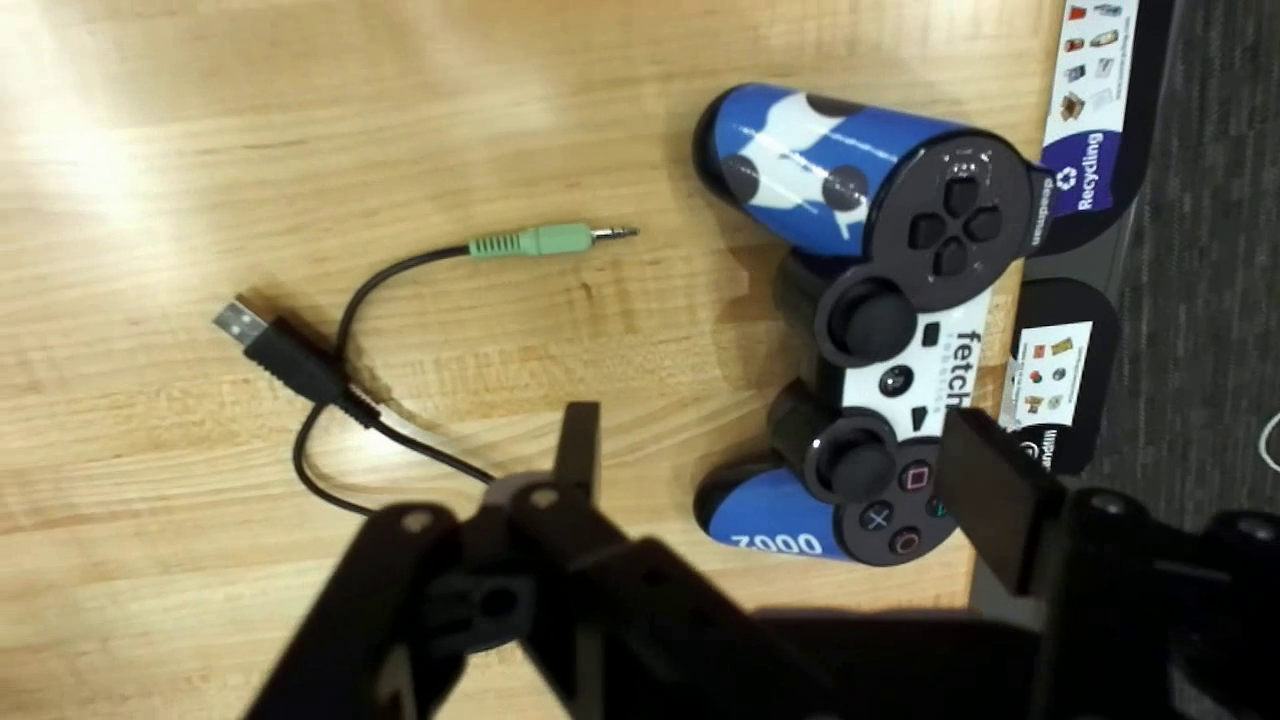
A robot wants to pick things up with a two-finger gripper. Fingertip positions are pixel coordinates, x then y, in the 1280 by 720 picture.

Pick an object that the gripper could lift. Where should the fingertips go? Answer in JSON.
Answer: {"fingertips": [[200, 345], [410, 325]]}

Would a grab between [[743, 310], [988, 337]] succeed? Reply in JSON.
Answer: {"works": true}

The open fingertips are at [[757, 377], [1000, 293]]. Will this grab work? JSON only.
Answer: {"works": true}

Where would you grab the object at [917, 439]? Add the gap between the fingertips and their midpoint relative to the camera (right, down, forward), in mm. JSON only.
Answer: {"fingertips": [[765, 353], [996, 341]], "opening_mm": 73, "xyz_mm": [75, -4, 228]}

